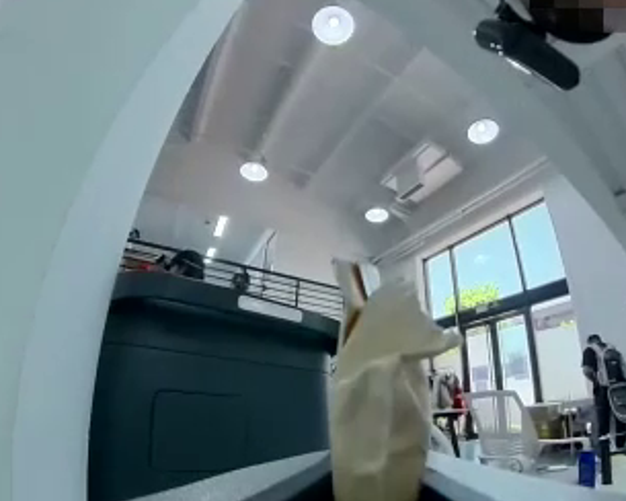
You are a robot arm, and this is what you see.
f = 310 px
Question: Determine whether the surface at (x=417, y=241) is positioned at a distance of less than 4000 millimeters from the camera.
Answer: no

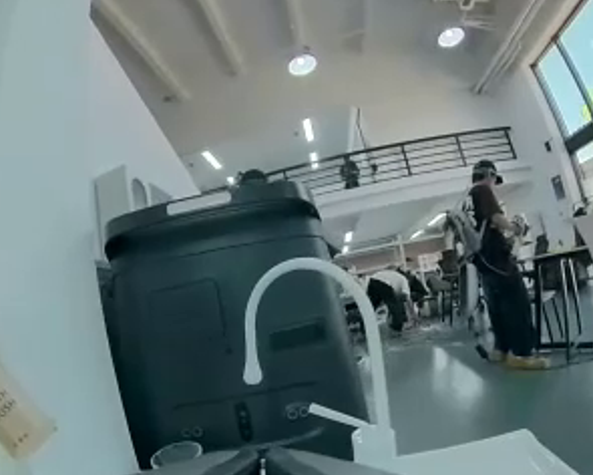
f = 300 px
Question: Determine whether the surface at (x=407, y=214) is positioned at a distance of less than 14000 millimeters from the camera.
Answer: yes

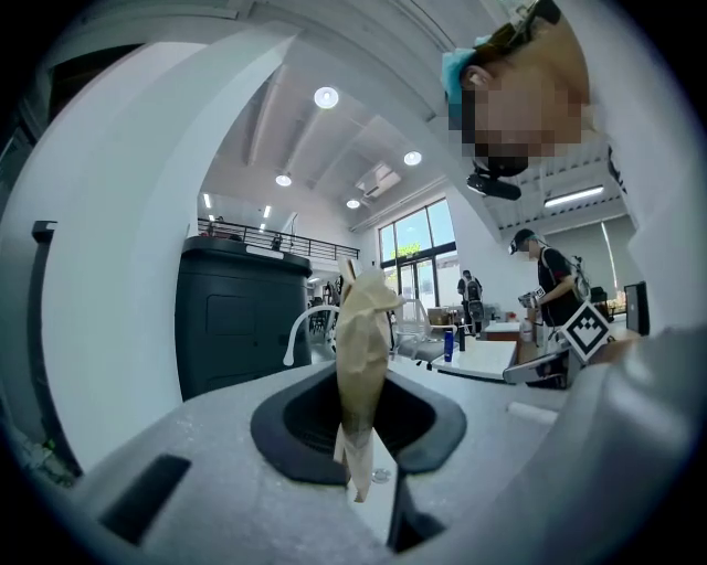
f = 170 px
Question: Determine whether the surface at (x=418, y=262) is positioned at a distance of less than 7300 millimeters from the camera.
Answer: yes

